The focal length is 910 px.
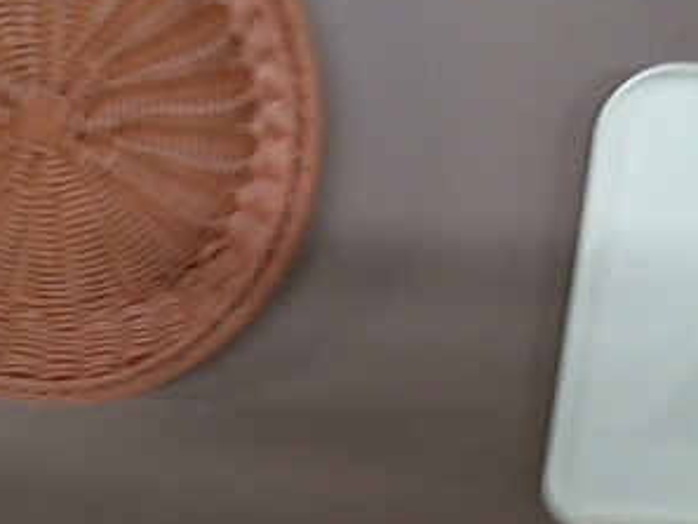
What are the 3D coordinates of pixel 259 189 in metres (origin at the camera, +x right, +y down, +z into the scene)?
(-0.047, -0.036, 0.479)

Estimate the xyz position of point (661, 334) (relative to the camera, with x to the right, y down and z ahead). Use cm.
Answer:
(17.3, 4.2, 52.6)

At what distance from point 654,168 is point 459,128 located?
0.10 m

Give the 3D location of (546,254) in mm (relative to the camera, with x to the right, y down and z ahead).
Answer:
(107, -2, 517)

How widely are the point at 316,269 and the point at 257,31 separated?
0.13m

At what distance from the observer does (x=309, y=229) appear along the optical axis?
1.683 ft

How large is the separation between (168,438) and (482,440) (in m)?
0.19

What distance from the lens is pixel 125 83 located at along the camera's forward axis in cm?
48.2

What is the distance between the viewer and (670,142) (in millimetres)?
502

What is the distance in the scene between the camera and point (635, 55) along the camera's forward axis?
1.620 ft

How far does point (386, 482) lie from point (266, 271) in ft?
0.56

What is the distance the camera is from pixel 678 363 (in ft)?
1.74

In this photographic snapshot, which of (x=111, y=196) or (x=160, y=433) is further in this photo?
(x=160, y=433)

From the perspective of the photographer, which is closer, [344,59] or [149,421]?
[344,59]

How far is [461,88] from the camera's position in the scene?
49.7 cm

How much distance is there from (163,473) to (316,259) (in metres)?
0.17

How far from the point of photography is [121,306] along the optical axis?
510 millimetres

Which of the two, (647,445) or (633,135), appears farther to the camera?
(647,445)

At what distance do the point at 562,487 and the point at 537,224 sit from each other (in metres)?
0.16

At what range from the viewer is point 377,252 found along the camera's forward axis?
1.695 feet

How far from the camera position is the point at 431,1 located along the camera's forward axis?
19.18 inches
